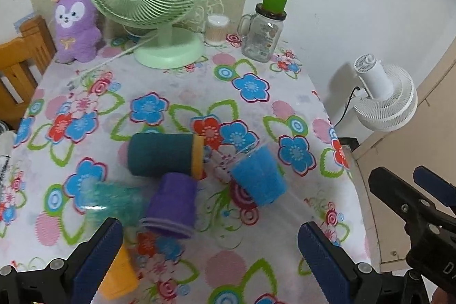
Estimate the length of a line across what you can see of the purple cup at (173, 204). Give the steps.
Physical size ≈ 5.9 cm
Opposite edges: (154, 195), (196, 216)
Size in pixels = sqrt((196 - 154)^2 + (216 - 195)^2) = 47 px
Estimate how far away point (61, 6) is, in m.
0.311
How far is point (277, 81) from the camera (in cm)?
45.8
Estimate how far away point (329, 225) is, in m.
0.311
